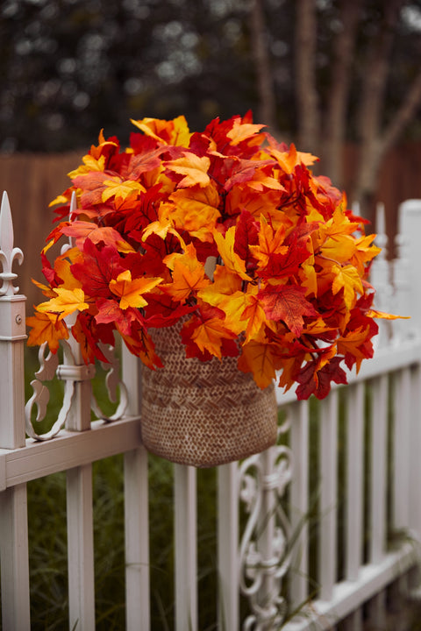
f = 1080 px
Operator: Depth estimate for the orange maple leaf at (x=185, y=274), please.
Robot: 4.9 ft
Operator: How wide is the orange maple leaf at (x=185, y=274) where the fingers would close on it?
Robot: 0.3 ft
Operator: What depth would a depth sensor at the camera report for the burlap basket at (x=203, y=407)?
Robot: 5.4 ft
